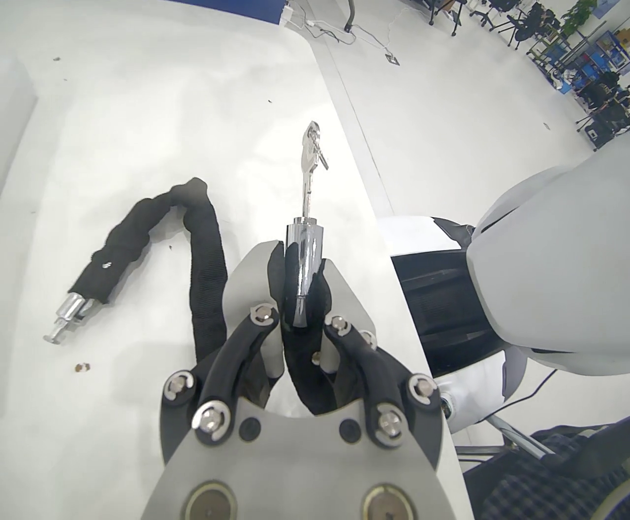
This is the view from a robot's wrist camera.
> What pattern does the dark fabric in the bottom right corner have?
A checked pattern
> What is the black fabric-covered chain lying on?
It is lying on the white table.
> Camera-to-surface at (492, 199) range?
The depth is 1645 millimetres.
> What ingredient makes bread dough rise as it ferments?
Yeast
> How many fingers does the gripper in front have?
Two
